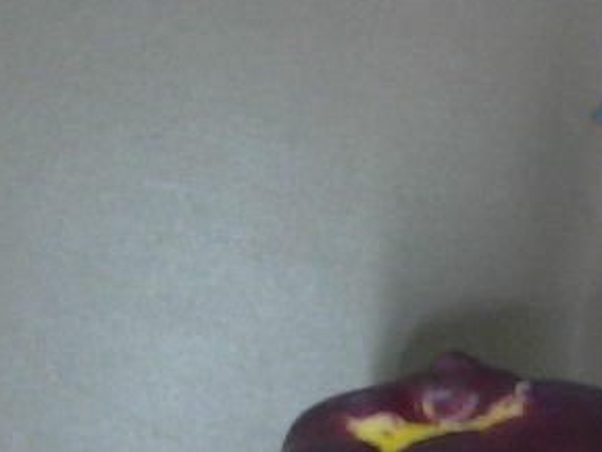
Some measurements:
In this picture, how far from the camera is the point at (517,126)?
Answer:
Approx. 0.16 m
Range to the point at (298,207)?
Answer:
Approx. 0.17 m
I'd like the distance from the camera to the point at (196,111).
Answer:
Approx. 0.17 m
